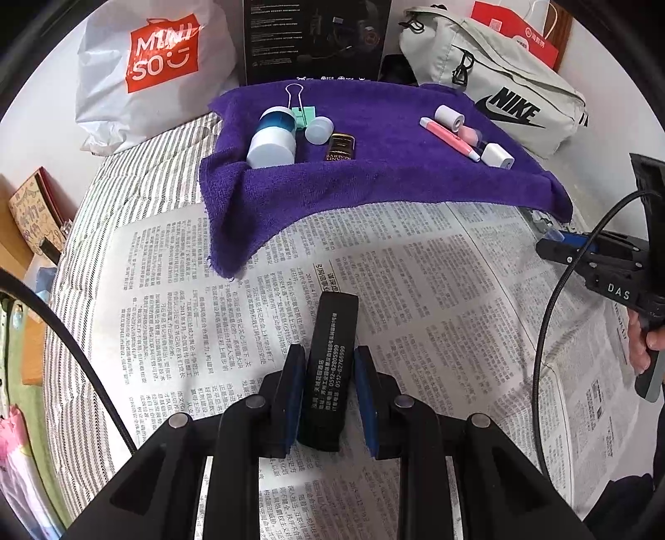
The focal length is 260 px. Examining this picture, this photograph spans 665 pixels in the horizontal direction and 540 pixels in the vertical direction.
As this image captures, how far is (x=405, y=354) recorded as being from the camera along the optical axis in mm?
127

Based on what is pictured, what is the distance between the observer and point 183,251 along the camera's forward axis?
0.147 metres

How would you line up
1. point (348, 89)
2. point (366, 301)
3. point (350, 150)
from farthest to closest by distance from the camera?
point (348, 89) → point (350, 150) → point (366, 301)

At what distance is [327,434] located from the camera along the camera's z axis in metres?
0.101

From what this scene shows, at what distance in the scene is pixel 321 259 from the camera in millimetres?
153

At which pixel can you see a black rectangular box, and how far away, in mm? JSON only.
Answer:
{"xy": [330, 366], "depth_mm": 114}

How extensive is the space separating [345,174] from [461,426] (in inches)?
5.79

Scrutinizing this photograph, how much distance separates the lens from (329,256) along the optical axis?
0.155 m

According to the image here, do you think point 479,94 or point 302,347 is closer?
point 302,347

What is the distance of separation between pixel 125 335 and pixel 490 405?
0.217 m

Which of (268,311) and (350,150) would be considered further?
(350,150)

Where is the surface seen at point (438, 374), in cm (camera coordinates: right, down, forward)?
(5.9, 4.6, 12.2)

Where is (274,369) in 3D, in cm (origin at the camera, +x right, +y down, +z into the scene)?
(-2.7, 4.0, 12.0)

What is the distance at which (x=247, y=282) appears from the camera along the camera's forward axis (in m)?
0.143

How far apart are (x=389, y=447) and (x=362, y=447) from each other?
0.046 metres

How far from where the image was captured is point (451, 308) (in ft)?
0.468

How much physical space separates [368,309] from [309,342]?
0.038 m

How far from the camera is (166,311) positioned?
128mm
